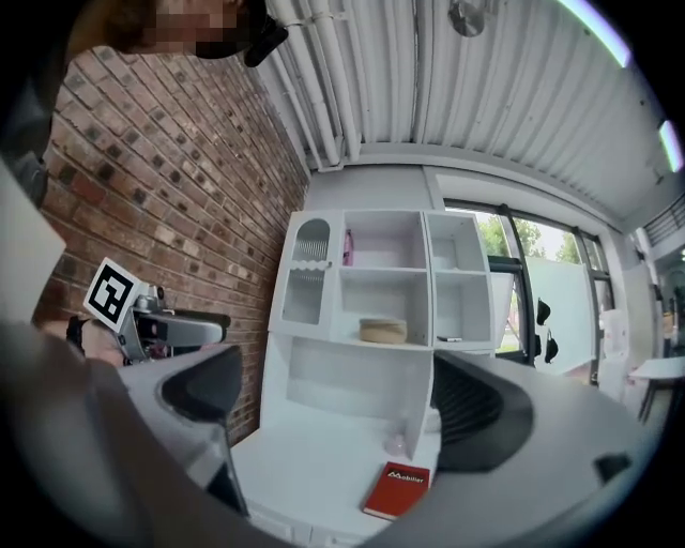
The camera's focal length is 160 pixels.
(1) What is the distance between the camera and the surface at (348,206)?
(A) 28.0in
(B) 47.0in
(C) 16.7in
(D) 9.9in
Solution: B
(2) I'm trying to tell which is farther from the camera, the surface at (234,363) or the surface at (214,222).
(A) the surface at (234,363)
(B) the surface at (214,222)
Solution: B
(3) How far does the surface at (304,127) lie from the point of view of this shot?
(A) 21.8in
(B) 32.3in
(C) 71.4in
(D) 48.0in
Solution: B
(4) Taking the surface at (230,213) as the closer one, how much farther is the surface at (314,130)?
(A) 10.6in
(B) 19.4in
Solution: B
